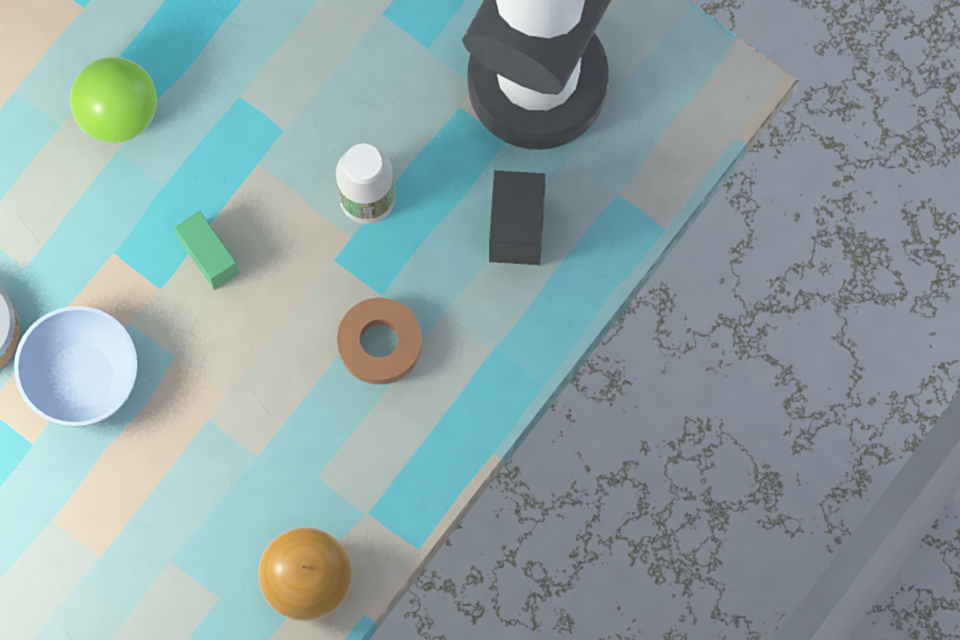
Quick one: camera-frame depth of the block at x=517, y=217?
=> 2.92 metres.
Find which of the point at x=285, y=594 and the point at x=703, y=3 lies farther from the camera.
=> The point at x=703, y=3.
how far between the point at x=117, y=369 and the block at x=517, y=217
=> 0.35 metres.
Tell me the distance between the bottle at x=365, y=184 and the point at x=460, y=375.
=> 0.18 metres.
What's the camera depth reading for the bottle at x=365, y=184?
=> 2.90 metres.
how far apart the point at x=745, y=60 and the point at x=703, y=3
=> 1.02 metres.
